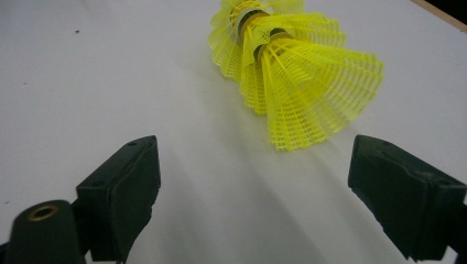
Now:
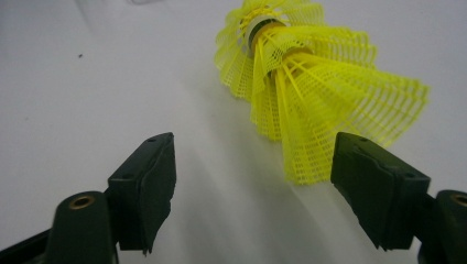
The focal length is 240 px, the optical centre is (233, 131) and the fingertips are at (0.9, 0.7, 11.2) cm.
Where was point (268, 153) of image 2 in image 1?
[253, 125]
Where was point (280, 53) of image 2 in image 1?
[266, 39]
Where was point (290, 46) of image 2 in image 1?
[274, 33]
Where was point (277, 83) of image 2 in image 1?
[263, 60]
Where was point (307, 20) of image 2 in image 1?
[290, 12]
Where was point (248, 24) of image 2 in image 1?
[237, 15]
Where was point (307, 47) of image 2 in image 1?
[289, 34]
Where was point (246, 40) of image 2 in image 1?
[235, 28]
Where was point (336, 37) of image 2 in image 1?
[313, 26]
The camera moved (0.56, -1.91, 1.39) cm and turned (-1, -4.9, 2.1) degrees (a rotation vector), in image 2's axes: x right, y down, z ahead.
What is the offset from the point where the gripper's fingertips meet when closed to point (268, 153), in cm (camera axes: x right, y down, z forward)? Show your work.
Match in image 1: (253, 125)
Lens distortion: small
Without the rotation = (253, 125) rotated by (1, 4.9, -2.1) degrees = (274, 120)
Parallax in y = 120 - 153 = -33 px
Pixels from centre = 120 - 131 = -11 px
Depth = (focal length * move down - pixels from centre * move ahead) / parallax = (240 * (-1.91) - (-11) * 1.39) / (-33) = (-458.4 - (-15.29)) / (-33) = -443.11 / (-33) = 13.4 cm
Right of the camera = (x - centre x) * depth / focal length = (268 - 233) * 13.4 / 240 = 2.0 cm
Down from the camera = (y - centre y) * depth / focal length = (153 - 131) * 13.4 / 240 = 1.2 cm
From the fingertips = (right, down, depth) - fingertips = (2.0, 1.2, 13.4) - (0.9, 0.7, 11.2) = (1.1, 0.5, 2.2) cm
If I closed now, would that point be between the fingertips? no
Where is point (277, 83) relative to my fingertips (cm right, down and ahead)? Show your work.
Match in image 1: (263, 60)
Lens distortion: small
Without the rotation = (263, 60) rotated by (1, 4.9, -2.1) degrees = (282, 53)
Parallax in y = 53 - 83 = -30 px
Pixels from centre = 53 - 131 = -78 px
Depth = (focal length * move down - pixels from centre * move ahead) / parallax = (240 * (-1.91) - (-78) * 1.39) / (-30) = (-458.4 - (-108.42)) / (-30) = -349.98 / (-30) = 11.7 cm
Right of the camera = (x - centre x) * depth / focal length = (277 - 233) * 11.7 / 240 = 2.1 cm
Down from the camera = (y - centre y) * depth / focal length = (83 - 131) * 11.7 / 240 = -2.3 cm
From the fingertips = (right, down, depth) - fingertips = (2.1, -2.3, 11.7) - (0.9, 0.7, 11.2) = (1.2, -3.0, 0.5) cm
If I closed now, would that point be between the fingertips? no
